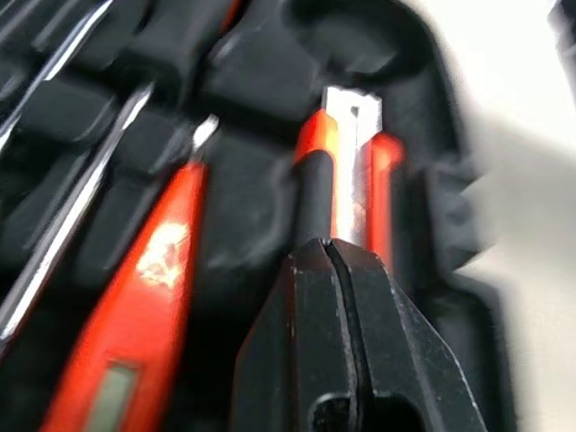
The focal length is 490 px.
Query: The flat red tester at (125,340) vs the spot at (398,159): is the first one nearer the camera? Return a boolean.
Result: true
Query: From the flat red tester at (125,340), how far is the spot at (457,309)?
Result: approx 0.072 meters
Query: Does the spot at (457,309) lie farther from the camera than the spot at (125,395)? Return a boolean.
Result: true
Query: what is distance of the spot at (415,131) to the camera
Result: It's roughly 0.148 meters from the lens.
